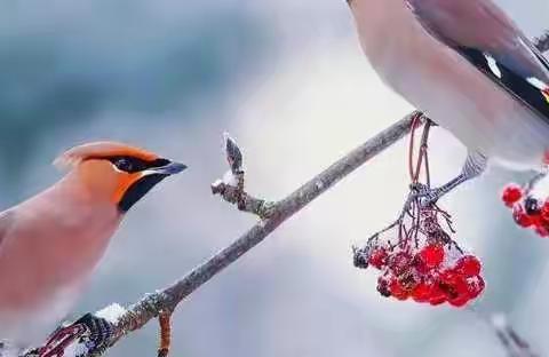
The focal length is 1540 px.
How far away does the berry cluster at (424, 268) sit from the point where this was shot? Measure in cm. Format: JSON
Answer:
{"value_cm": 59}
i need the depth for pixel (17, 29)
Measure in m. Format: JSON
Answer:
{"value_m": 0.81}
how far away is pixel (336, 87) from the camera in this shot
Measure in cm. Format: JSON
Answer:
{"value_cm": 78}
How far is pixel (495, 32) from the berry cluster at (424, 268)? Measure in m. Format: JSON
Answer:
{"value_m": 0.11}
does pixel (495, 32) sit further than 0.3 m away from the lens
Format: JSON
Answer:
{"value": true}
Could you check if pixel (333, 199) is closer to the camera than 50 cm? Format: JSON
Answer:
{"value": false}
